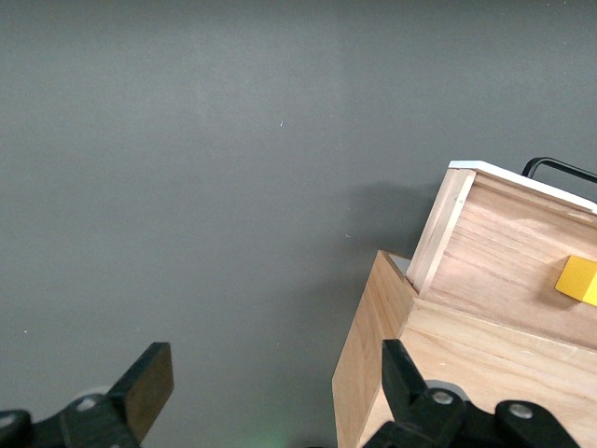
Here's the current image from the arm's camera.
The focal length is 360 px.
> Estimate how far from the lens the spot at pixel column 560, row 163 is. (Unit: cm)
42.1 cm
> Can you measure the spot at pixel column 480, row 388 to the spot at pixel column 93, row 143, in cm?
63.9 cm
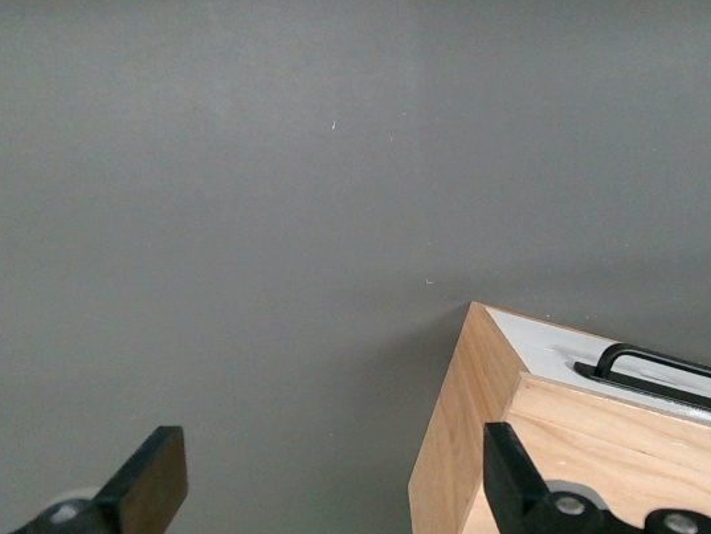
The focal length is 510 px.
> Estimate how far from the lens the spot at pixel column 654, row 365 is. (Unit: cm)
46.6 cm
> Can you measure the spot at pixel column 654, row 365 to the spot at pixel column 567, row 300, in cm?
14.0 cm
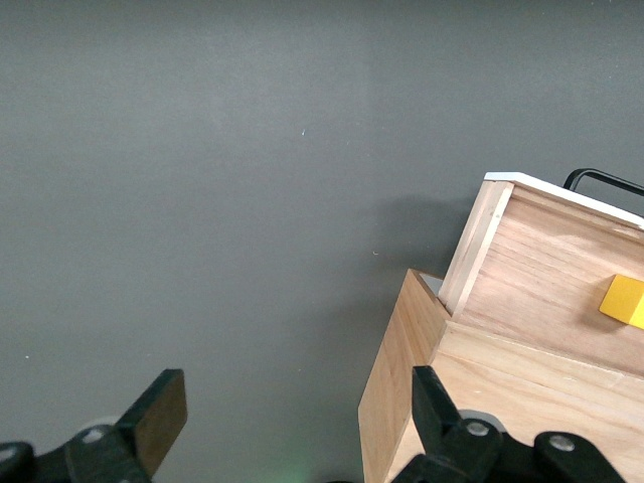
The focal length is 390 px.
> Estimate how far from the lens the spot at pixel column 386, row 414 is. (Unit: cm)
48.4 cm
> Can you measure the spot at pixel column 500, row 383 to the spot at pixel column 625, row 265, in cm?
21.5 cm
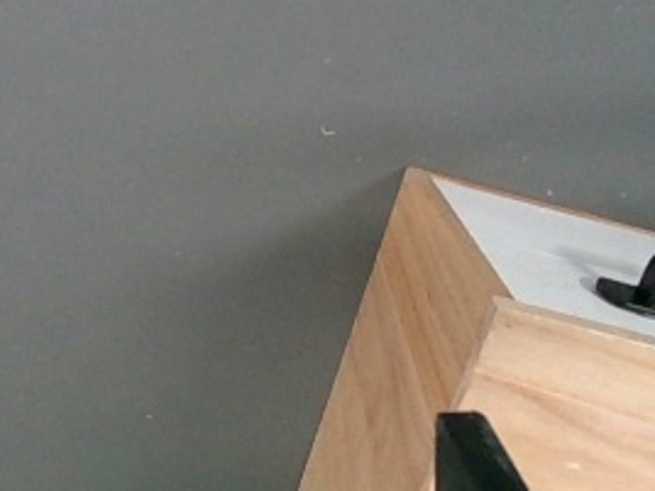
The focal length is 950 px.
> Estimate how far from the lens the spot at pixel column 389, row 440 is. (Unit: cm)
50.2 cm
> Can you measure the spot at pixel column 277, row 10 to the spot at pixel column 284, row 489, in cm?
32.8 cm
